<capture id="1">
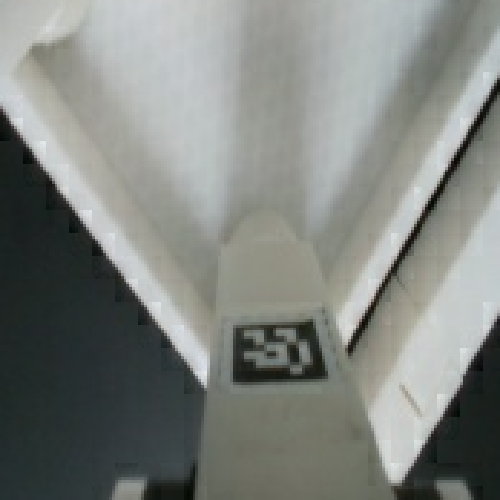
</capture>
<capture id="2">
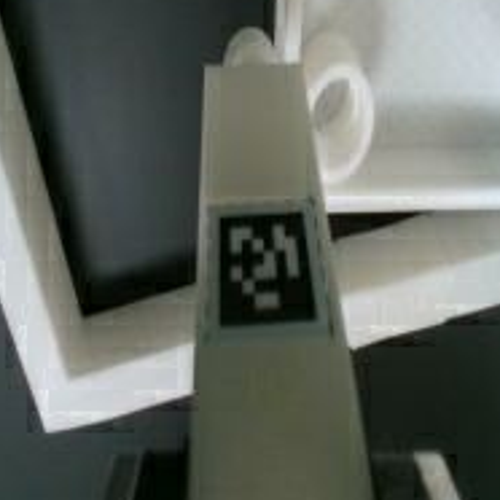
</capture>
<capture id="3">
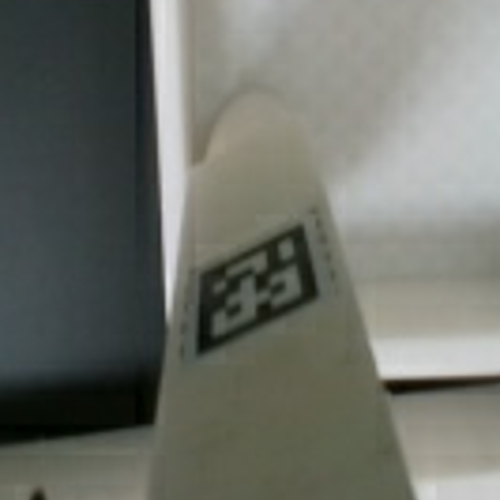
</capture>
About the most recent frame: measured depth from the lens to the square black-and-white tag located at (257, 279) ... 10.4 cm
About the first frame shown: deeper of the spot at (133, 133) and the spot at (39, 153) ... The spot at (133, 133)
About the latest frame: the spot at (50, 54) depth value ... 17.5 cm
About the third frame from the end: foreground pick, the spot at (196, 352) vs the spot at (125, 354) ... The spot at (196, 352)
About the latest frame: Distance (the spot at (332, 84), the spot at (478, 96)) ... 4.5 cm
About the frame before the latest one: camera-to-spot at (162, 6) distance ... 19.7 cm
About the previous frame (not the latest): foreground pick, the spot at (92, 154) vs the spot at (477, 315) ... The spot at (92, 154)
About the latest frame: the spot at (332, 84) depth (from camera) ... 17.7 cm
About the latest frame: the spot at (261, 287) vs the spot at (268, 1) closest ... The spot at (261, 287)
